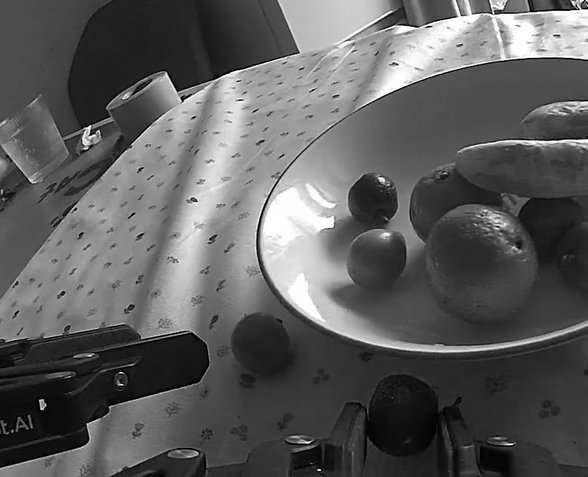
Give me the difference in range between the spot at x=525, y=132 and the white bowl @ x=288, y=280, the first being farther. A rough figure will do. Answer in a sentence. Measured from the camera, the spot at x=525, y=132 sits behind the white bowl @ x=288, y=280 by 0.04 m.
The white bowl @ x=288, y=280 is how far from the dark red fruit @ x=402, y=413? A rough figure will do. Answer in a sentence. The distance from the dark red fruit @ x=402, y=413 to the white bowl @ x=288, y=280 is 0.09 m.
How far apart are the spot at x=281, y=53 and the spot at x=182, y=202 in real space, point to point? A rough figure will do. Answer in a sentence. Measured point to point, the spot at x=281, y=53 and the spot at x=182, y=202 are 0.78 m apart.
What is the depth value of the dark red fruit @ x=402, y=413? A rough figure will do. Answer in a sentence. The dark red fruit @ x=402, y=413 appears at a camera distance of 0.12 m.
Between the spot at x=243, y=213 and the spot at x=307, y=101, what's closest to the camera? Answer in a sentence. Between the spot at x=307, y=101 and the spot at x=243, y=213, the nearer to the camera turns out to be the spot at x=243, y=213.
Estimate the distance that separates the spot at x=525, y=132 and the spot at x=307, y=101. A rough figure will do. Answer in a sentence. The segment joining the spot at x=525, y=132 and the spot at x=307, y=101 has a length of 0.23 m.
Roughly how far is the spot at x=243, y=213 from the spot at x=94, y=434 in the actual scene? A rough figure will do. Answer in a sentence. A straight line from the spot at x=243, y=213 to the spot at x=94, y=434 would be 0.16 m long.
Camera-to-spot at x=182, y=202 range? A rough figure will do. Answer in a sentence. The spot at x=182, y=202 appears at a camera distance of 0.36 m.
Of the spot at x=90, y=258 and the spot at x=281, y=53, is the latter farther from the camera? Yes
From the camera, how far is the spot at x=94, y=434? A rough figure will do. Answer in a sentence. The z-distance from the camera to the spot at x=94, y=434 is 0.24 m.
